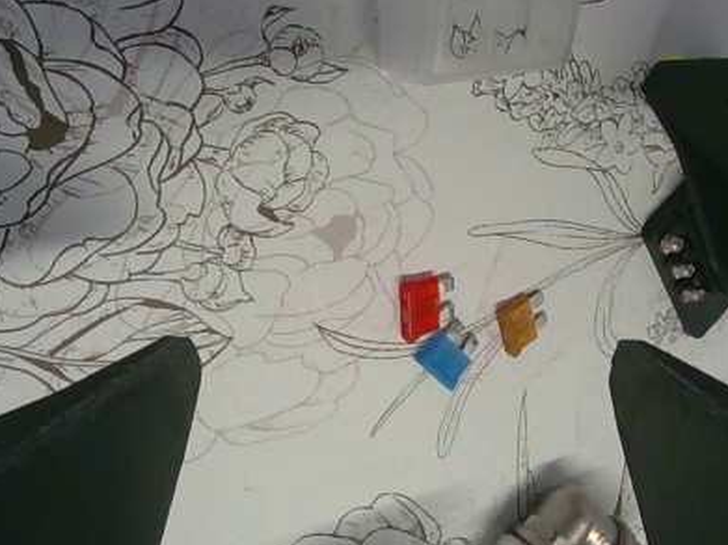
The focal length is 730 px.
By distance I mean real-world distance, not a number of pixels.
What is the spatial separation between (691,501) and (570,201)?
15.2 centimetres

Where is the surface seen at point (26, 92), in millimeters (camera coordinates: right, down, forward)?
(-70, -38, 156)

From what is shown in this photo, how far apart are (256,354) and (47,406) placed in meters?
0.100

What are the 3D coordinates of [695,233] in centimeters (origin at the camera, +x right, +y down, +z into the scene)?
(12.3, -1.5, 26.2)

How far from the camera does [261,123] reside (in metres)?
0.182

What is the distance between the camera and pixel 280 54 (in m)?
0.178

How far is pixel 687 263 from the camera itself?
27.1 centimetres

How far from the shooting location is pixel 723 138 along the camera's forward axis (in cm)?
21.2

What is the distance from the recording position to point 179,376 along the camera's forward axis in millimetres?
143

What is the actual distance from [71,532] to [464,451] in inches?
7.10

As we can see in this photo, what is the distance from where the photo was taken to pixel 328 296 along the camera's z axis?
21.0cm

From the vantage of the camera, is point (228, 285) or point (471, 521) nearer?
point (228, 285)

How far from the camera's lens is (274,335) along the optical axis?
0.676 feet

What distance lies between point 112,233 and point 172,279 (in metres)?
0.019

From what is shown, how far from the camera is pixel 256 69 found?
177mm

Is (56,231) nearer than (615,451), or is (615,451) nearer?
(56,231)

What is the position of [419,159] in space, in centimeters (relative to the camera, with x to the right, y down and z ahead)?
(1.6, -3.3, 20.8)

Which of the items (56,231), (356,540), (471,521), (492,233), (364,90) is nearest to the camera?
(56,231)

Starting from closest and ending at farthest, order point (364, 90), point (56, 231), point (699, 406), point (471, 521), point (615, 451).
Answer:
1. point (699, 406)
2. point (56, 231)
3. point (364, 90)
4. point (471, 521)
5. point (615, 451)

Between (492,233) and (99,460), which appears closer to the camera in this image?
(99,460)

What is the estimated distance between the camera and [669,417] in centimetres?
11.3

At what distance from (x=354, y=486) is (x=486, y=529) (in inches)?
2.88

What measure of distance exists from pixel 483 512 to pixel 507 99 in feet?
0.517
